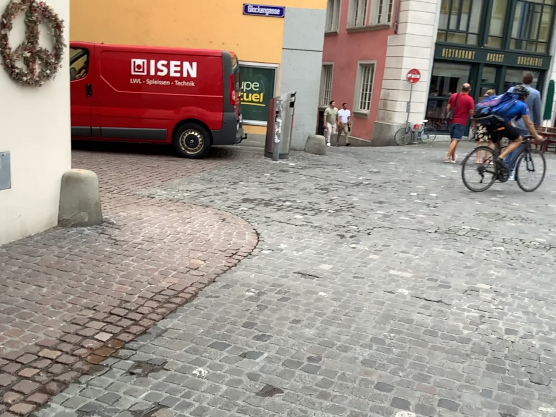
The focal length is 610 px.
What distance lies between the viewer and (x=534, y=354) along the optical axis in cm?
346

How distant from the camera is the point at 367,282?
15.0 feet

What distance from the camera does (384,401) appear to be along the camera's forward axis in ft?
9.39

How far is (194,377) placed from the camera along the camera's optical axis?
3.01 meters

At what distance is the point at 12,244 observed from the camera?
4846mm

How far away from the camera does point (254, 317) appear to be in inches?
150

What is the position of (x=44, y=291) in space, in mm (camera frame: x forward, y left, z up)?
(3973, 1530, -541)

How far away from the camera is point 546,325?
3.91m

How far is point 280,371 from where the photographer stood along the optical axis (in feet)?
10.2

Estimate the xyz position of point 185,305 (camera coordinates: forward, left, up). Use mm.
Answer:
(3968, 603, -633)

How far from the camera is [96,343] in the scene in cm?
331

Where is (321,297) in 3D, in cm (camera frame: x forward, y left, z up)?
(422, -30, -61)

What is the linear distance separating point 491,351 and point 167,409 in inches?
73.3
